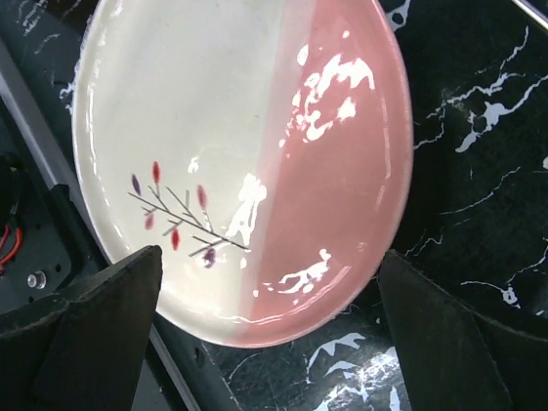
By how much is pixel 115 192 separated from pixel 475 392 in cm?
22.2

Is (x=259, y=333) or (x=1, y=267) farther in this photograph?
(x=1, y=267)

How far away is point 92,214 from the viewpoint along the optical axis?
0.248 m

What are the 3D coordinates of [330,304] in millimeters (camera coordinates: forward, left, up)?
(169, -25, -44)

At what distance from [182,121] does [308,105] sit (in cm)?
7.6

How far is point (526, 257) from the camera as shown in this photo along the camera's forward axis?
0.522 ft

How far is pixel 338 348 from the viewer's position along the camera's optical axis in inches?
7.53

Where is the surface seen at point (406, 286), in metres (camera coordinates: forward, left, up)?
(0.119, -0.042, -0.025)

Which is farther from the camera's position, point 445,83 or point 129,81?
point 129,81

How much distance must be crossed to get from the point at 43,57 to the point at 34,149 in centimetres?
7.9

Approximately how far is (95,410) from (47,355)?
0.029 m

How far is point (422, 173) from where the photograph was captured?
180 millimetres

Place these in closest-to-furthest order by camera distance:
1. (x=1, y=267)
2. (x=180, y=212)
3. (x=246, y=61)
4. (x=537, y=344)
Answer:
1. (x=537, y=344)
2. (x=246, y=61)
3. (x=180, y=212)
4. (x=1, y=267)

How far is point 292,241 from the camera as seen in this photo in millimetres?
183

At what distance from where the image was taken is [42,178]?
303 mm

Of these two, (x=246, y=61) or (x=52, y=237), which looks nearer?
(x=246, y=61)

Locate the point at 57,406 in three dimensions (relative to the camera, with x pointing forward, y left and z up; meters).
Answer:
(0.078, 0.045, -0.042)

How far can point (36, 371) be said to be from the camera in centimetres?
7.1

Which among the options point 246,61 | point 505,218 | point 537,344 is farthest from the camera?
point 246,61

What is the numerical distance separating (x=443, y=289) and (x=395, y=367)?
97 mm

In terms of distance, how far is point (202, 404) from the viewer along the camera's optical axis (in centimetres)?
24.3

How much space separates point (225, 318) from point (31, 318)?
13.5 cm

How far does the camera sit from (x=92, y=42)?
0.225 metres
